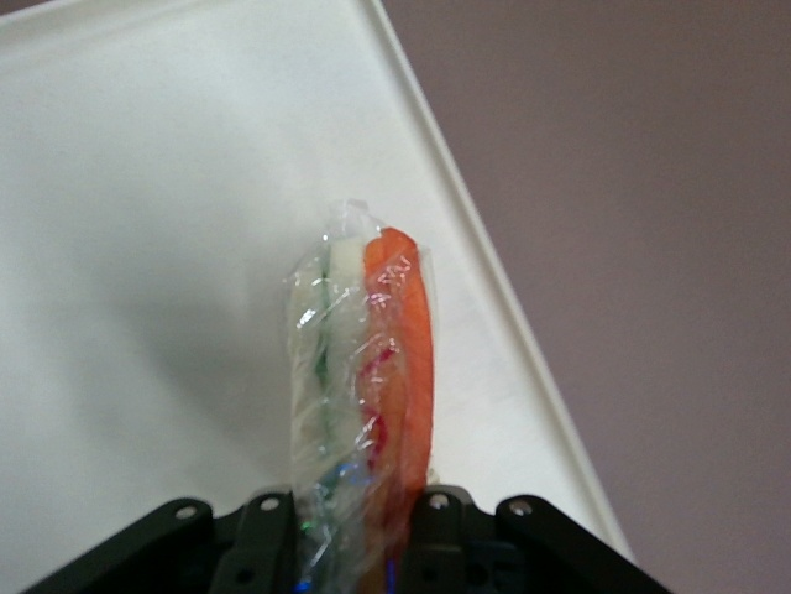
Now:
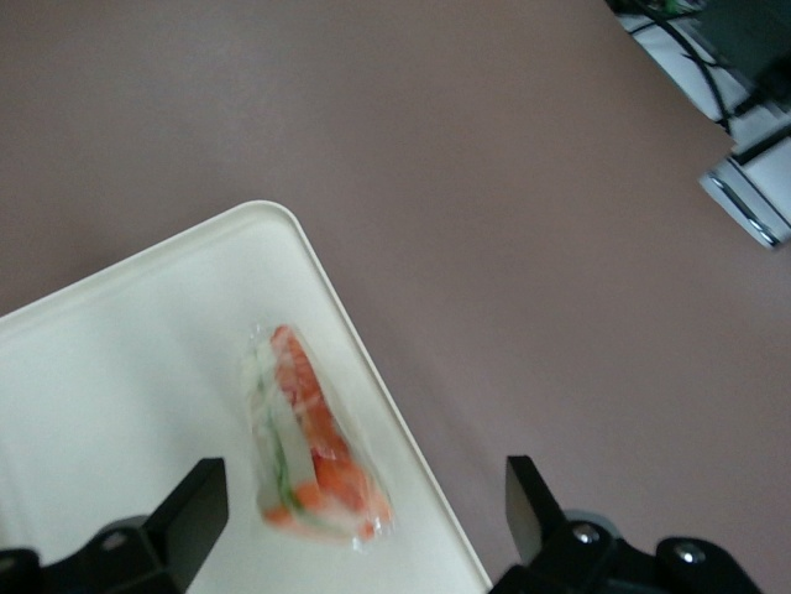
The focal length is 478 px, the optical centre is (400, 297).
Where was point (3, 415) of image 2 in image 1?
out of view
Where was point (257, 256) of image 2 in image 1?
[299, 34]
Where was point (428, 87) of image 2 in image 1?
out of view
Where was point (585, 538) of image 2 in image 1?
on the gripper
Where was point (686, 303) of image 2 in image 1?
out of view
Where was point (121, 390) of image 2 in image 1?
[76, 225]
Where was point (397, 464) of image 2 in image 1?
[498, 367]
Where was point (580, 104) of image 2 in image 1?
out of view
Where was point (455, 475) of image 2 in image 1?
[575, 387]
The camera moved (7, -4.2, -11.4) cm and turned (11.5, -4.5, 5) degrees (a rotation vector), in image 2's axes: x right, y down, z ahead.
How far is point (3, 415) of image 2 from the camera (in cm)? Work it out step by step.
Same point in image 1: out of view, so can't triangulate
Depth ~ 31.8 cm
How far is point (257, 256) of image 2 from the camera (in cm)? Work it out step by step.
Same point in image 1: (299, 34)
Lens distortion: small
Without the rotation = (299, 34) rotated by (-11.5, 4.5, -5) degrees = (328, 158)
Disparity in y = 158 - 256 = -98 px
Pixels from centre = 158 - 297 = -139 px
Depth = (focal length * move down - pixels from centre * move ahead) / disparity = (478 * (-4.2) - (-139) * (-11.4)) / (-98) = (-2007.6 - 1584.6) / (-98) = -3592.2 / (-98) = 36.7 cm
